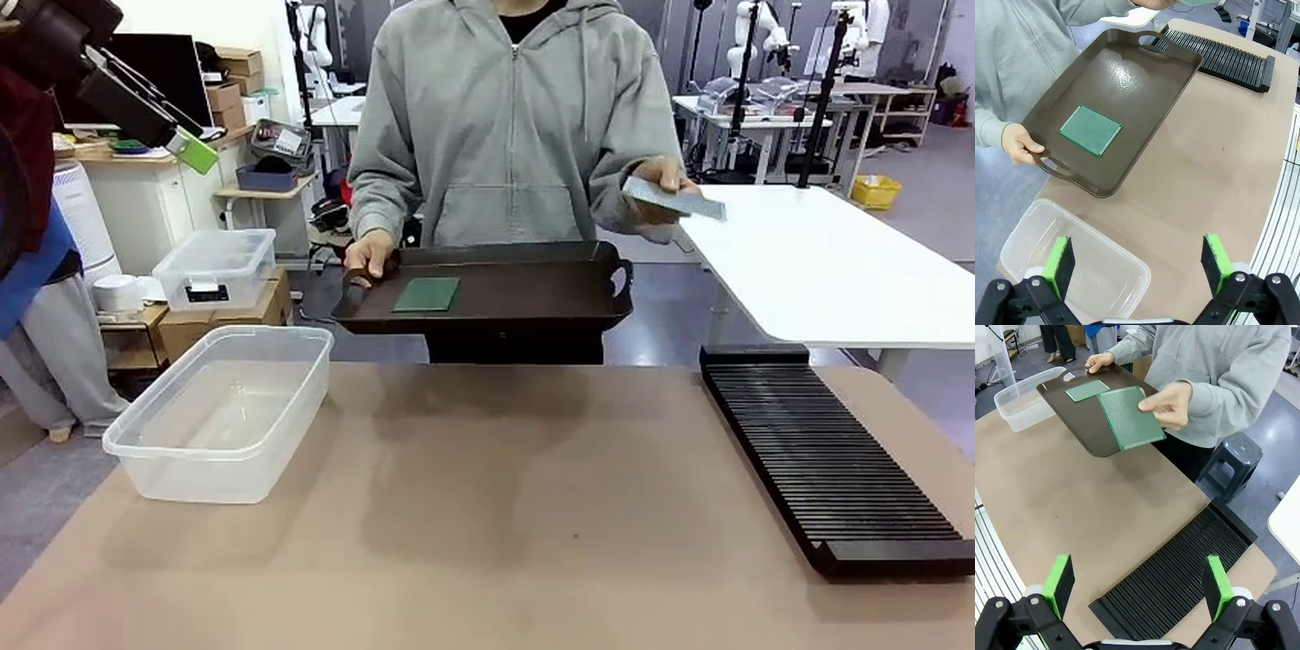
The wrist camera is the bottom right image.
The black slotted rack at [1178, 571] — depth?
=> about 24.0 inches
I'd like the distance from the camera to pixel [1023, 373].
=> about 94.4 inches
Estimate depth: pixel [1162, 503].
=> about 28.8 inches
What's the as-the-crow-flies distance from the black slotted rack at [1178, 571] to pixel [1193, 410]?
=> about 15.9 inches
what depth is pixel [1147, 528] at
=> about 27.0 inches
